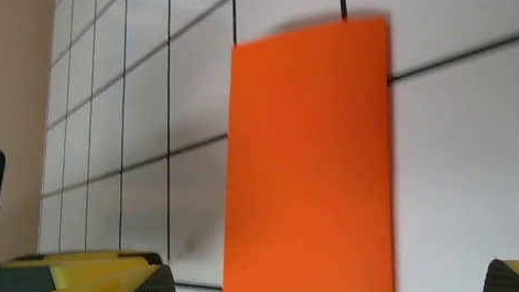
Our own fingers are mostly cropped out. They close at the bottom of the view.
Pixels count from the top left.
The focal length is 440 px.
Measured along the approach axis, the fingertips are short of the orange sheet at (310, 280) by 90 mm.
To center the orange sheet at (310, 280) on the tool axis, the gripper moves 7 mm to the left and 92 mm down.
